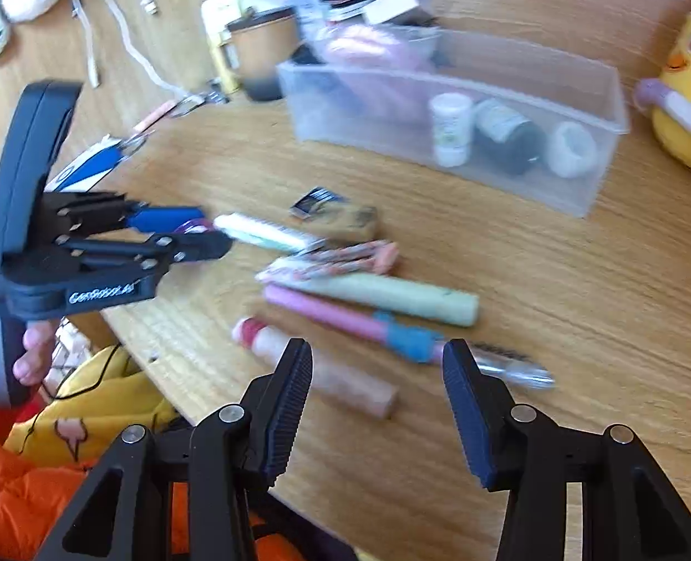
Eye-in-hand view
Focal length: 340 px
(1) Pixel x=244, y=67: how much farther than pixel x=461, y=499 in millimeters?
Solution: 241
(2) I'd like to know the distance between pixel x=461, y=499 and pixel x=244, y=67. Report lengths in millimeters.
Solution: 456
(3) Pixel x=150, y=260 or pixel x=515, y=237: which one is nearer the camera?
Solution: pixel x=150, y=260
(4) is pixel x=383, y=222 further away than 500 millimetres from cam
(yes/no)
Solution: no
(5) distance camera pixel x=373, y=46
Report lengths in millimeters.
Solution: 185
